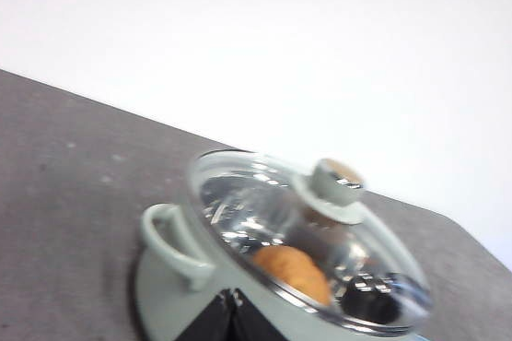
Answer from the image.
Relative to my fingertips, how far to the side is the lid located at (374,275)? A rough figure will do.
right by 0.14 metres
